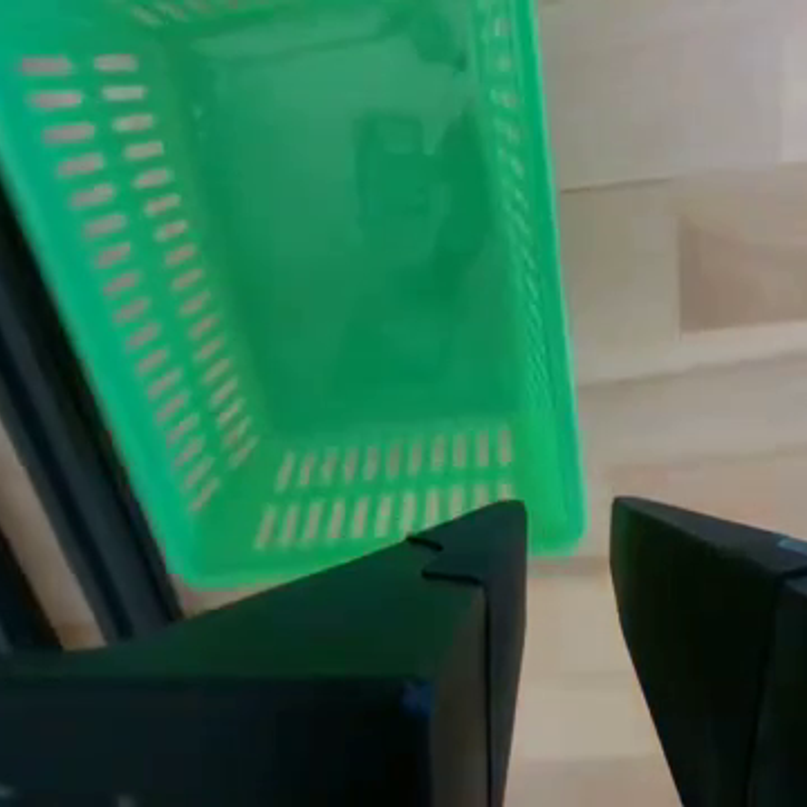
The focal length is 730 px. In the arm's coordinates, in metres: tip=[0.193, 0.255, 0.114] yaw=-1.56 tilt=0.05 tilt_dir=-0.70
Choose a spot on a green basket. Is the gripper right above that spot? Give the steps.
Green basket: at (285, 267)
Where the gripper would land: (515, 350)
Gap right in the image ≈ -0.069 m
Gap up in the image ≈ 0.026 m
Image right, in the arm's axes = (cos(yaw), sin(yaw)) = (cos(-1.56), sin(-1.56)) = (0.011, -1.000)
Image up, in the arm's axes = (-sin(yaw), cos(yaw)) = (1.000, 0.011)
Move = gap right * image right + gap up * image up = -0.069 * (0.011, -1.000) + 0.026 * (1.000, 0.011) = (0.025, 0.069) m
Target = tip + move = (0.193, 0.255) + (0.025, 0.069) = (0.218, 0.324) m
Distance to move = sqrt(0.025^2 + 0.069^2) = 0.073 m
Lined up (within 0.02 m)? 0.073 >= 0.02, so no
